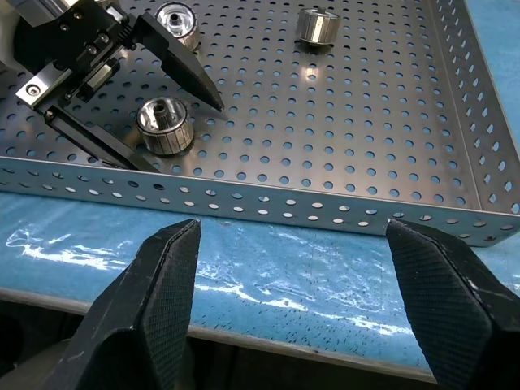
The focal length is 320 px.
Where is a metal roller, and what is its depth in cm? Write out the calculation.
Location: (166, 125)
Edges: (155, 97), (175, 153)
Size in pixels = √((175 − 155)² + (153 − 97)²) = 59 px
Actual size ≈ 3.9 cm
Depth = focal length × actual size / size in pixels = 320 × 3.9 / 59 = 21.2 cm
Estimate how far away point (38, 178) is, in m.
0.19
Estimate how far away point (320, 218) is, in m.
0.18
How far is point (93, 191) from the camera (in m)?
0.19
